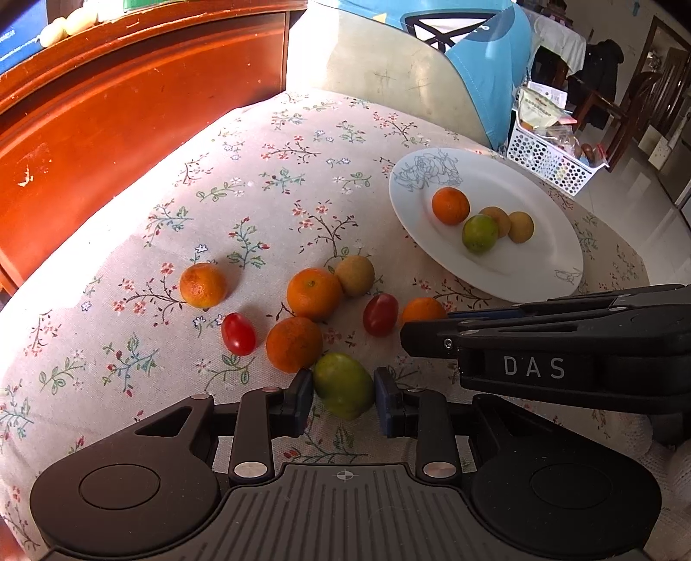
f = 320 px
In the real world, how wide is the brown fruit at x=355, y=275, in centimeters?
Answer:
2.4 centimeters.
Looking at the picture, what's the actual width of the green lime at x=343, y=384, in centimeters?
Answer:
2.5 centimeters.
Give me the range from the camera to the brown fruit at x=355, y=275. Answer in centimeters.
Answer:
20.3 centimeters.
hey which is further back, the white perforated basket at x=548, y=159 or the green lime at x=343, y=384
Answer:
The white perforated basket.
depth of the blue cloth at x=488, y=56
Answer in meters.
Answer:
0.273 meters.
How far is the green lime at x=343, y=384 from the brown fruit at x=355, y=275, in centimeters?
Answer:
8.0 centimeters.
